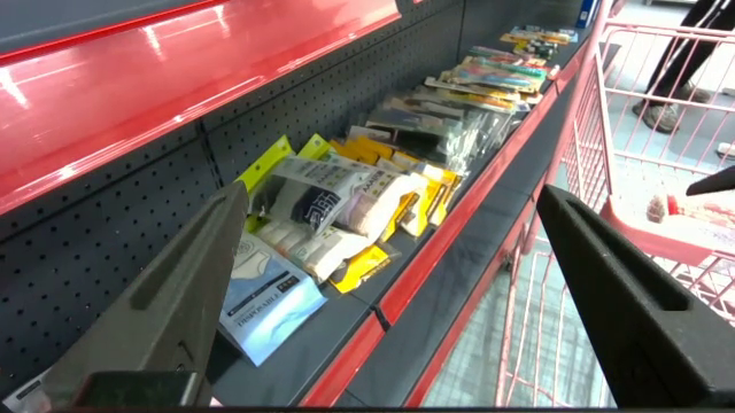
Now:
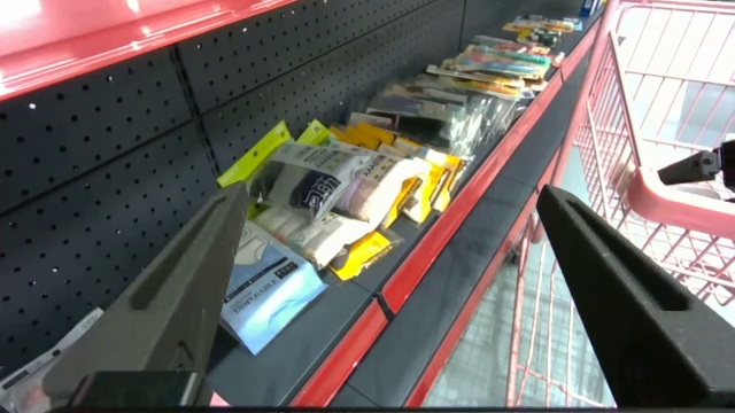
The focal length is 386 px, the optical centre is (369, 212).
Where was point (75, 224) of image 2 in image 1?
[86, 240]
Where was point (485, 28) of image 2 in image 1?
[483, 38]
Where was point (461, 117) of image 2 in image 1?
[457, 132]
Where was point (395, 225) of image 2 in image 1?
[393, 239]
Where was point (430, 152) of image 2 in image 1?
[427, 167]
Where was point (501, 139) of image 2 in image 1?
[497, 152]
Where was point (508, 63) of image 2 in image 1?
[504, 76]
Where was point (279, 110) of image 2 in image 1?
[281, 125]
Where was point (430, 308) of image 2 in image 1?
[426, 315]
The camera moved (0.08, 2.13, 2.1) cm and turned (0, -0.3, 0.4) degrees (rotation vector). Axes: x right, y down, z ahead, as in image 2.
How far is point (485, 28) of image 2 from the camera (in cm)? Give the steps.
Same point in image 1: (483, 38)
Lens distortion: small
Corrected for the turn = (483, 38) rotated by (0, 0.3, -0.4) degrees = (484, 37)
Disparity in y = 37 - 28 = 9 px, too small to triangulate
Depth ~ 120.0 cm
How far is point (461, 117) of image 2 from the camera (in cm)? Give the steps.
Same point in image 1: (457, 132)
Lens distortion: small
Corrected for the turn = (457, 132) rotated by (0, 0.3, -0.4) degrees = (459, 131)
Disparity in y = 131 - 117 = 14 px
Pixels from centre = 131 - 212 = -81 px
Depth = (focal length * move down - pixels from centre * move ahead) / disparity = (386 * 2.13 - (-81) * 2.1) / 14 = (822.18 - (-170.1)) / 14 = 992.28 / 14 = 70.9 cm
